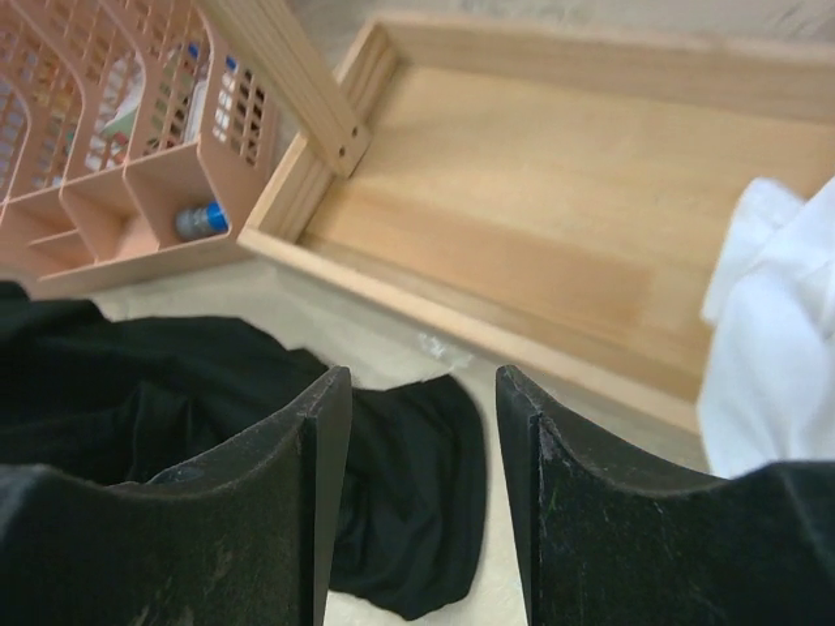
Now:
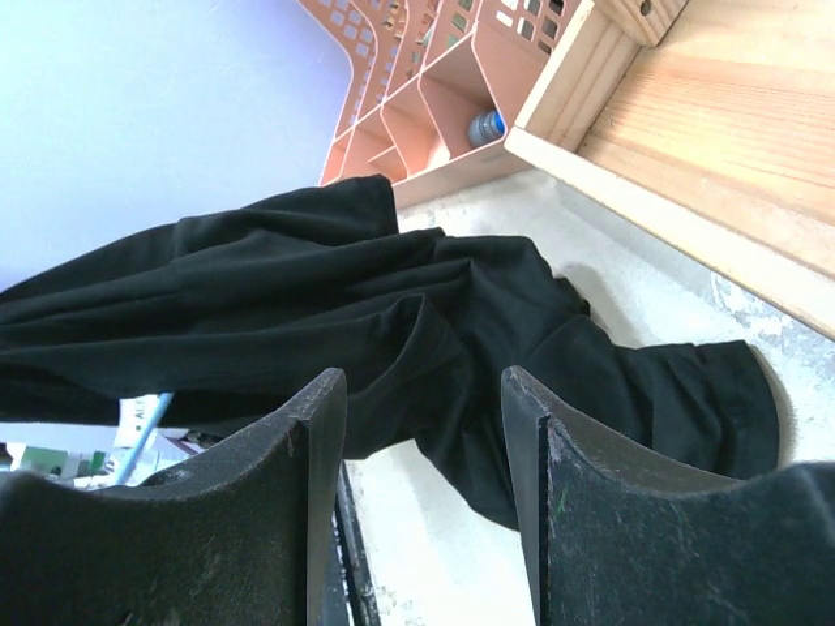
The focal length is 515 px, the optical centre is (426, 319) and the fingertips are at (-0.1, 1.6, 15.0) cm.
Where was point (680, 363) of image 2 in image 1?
[417, 395]
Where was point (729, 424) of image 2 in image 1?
[455, 429]
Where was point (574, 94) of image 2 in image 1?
[293, 204]
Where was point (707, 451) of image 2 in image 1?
[449, 448]
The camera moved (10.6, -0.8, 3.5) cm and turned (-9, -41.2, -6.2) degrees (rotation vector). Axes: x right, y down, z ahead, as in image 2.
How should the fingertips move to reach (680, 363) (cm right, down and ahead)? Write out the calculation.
Match in image 1: (417, 395)
Lens distortion: small
Without the rotation = (417, 395) rotated by (9, 41.2, 6.2) degrees = (851, 343)
Disparity in x = 851 - 680 = 171 px
Pixels from centre = 851 - 426 = 425 px
Depth = (focal length * move right - pixels from centre * move ahead) / disparity = (515 * 10.6 - 425 * 3.5) / 171 = (5459 - 1487.5) / 171 = 3971.5 / 171 = 23.2 cm
Right of the camera ≈ 11.6 cm
Down from the camera ≈ 2.0 cm
From the fingertips = (right, down, depth) - fingertips = (11.6, 2.0, 23.2) - (-0.1, 1.6, 15.0) = (11.7, 0.4, 8.2) cm
Is that point where the fingertips would close? no
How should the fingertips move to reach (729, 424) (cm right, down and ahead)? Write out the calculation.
Match in image 1: (455, 429)
Lens distortion: small
Without the rotation = (455, 429) rotated by (9, 41.2, 6.2) degrees = (908, 397)
Disparity in x = 908 - 729 = 179 px
Pixels from centre = 908 - 426 = 482 px
Depth = (focal length * move right - pixels from centre * move ahead) / disparity = (515 * 10.6 - 482 * 3.5) / 179 = (5459 - 1687) / 179 = 3772 / 179 = 21.1 cm
Right of the camera ≈ 12.6 cm
Down from the camera ≈ 4.4 cm
From the fingertips = (right, down, depth) - fingertips = (12.6, 4.4, 21.1) - (-0.1, 1.6, 15.0) = (12.7, 2.8, 6.1) cm
Is that point where the fingertips would close? no
